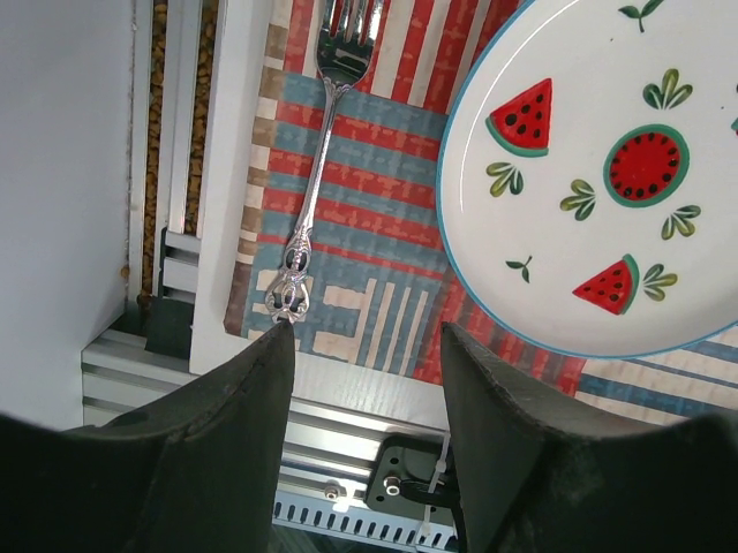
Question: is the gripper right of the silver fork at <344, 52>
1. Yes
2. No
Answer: 1.

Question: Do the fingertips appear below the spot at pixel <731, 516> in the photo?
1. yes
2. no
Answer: 2.

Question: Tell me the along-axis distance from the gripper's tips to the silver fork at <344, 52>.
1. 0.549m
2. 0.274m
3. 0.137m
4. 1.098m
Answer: 3.

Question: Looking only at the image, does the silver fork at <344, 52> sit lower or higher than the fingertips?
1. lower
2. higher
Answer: 2.

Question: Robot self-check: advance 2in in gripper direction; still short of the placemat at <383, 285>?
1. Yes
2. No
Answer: 1.

